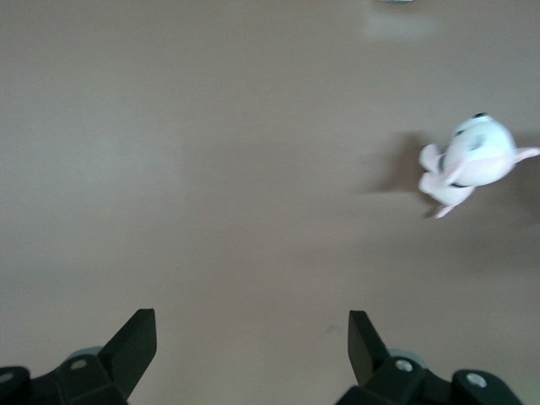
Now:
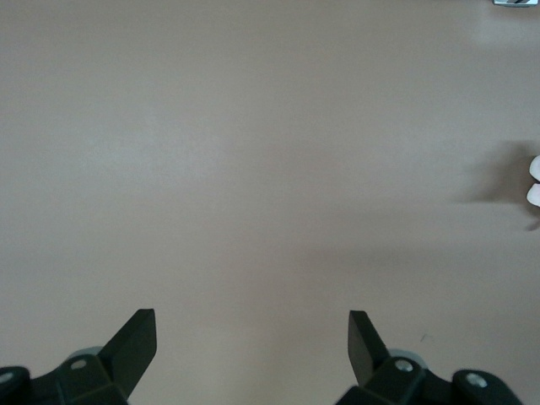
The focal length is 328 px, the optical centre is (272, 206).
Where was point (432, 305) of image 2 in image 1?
[338, 296]
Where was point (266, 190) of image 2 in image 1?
[161, 191]
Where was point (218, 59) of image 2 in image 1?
[102, 60]
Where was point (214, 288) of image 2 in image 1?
[116, 294]
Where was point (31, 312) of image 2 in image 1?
out of view
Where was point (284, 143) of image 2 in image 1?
[177, 143]
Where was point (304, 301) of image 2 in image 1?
[209, 301]
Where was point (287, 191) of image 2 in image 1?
[183, 191]
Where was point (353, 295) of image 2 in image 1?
[259, 292]
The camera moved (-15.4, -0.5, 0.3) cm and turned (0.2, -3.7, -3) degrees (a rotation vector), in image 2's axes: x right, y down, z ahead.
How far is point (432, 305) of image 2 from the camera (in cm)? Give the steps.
Match in image 1: (338, 296)
Lens distortion: small
Without the rotation = (338, 296) rotated by (-0.2, 3.7, 3) degrees = (355, 303)
Disparity in x = 355 - 432 = -77 px
Pixels from centre = 355 - 272 = 83 px
Depth = (focal length * move right - pixels from centre * move ahead) / disparity = (328 * (-15.4) - 83 * 0.3) / (-77) = (-5051.2 - 24.9) / (-77) = -5076.1 / (-77) = 65.9 cm
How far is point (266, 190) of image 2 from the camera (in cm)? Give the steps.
Match in image 1: (161, 191)
Lens distortion: small
Without the rotation = (161, 191) rotated by (-0.2, 3.7, 3) degrees = (185, 187)
Disparity in x = 185 - 266 = -81 px
Pixels from centre = 185 - 272 = -87 px
Depth = (focal length * move right - pixels from centre * move ahead) / disparity = (328 * (-15.4) - (-87) * 0.3) / (-81) = (-5051.2 - (-26.1)) / (-81) = -5025.1 / (-81) = 62.0 cm
